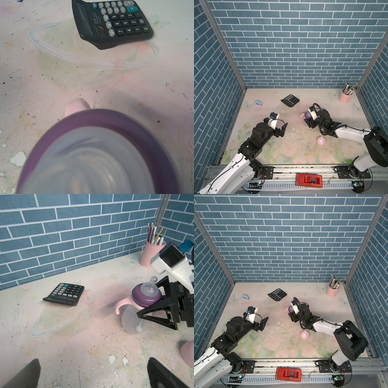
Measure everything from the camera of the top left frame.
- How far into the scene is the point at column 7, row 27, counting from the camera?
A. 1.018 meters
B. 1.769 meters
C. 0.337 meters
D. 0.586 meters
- C
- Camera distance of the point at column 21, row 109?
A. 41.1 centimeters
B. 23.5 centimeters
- B
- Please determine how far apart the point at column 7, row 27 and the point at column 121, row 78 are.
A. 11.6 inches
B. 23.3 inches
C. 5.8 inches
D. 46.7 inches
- A
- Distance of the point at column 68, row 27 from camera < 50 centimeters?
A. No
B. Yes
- B
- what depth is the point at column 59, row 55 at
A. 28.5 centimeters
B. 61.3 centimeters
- A
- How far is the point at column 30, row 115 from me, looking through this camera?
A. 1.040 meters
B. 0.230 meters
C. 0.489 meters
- B
